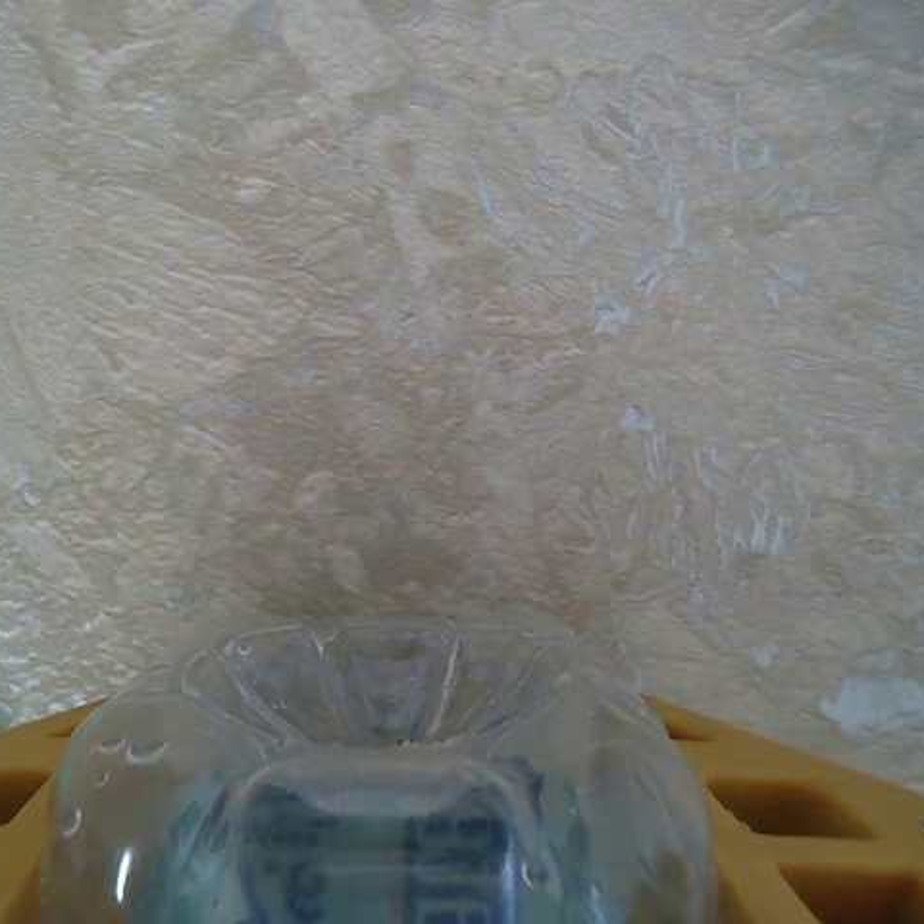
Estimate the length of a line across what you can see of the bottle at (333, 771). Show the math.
Real size ≈ 5.8 cm
Opposite edges: (58, 771), (692, 771)
Size in pixels = 692 - 58 = 634 px
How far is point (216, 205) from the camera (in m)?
0.108
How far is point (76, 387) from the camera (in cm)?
10.7
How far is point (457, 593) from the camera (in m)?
0.108
